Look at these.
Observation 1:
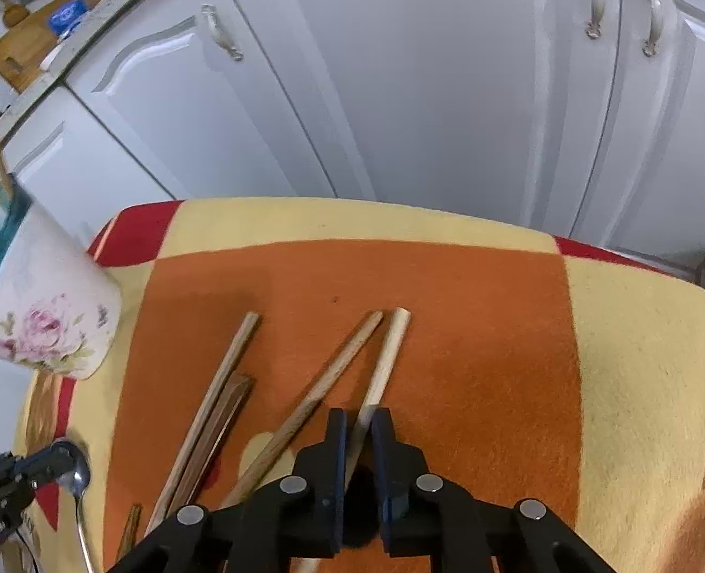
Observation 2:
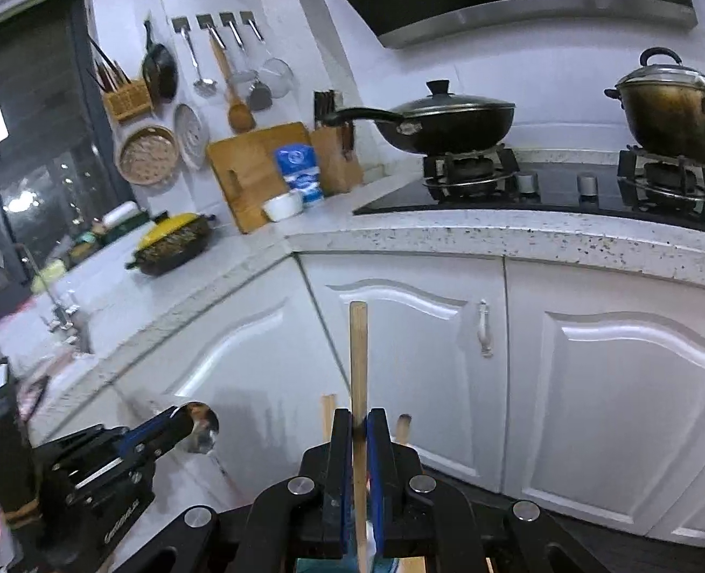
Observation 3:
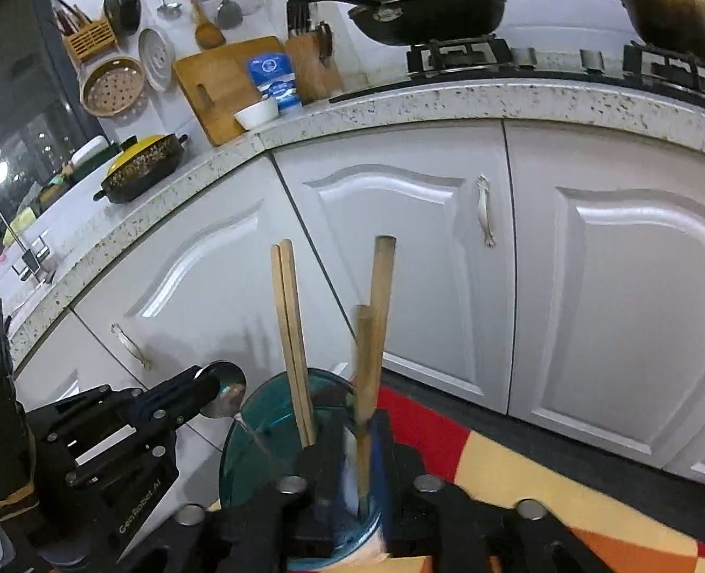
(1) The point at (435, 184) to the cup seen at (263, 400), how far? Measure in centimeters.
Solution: 37.6
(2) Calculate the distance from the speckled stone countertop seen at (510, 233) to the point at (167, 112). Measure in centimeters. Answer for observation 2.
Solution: 106.6
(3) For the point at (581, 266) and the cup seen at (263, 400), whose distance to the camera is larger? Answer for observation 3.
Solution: point at (581, 266)
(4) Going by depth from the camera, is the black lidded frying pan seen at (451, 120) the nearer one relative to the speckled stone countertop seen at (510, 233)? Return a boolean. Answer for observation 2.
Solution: false
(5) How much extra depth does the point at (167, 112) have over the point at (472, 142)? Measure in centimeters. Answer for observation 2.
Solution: 27.2
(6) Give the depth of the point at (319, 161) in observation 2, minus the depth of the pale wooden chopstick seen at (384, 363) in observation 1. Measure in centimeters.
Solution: 82.0
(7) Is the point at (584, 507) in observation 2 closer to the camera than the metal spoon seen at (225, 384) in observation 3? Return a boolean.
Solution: false
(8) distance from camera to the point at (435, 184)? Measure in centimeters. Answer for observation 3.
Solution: 45.2
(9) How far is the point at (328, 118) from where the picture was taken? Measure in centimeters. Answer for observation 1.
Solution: 46.4
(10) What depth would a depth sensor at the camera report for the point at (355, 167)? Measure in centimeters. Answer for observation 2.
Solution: 99.0
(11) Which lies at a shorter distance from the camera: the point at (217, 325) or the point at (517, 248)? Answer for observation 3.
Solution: point at (517, 248)
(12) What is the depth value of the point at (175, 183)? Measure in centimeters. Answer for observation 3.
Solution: 46.9
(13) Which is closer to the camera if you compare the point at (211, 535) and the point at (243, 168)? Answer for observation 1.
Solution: point at (211, 535)
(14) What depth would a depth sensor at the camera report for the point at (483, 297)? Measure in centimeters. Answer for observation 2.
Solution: 47.3
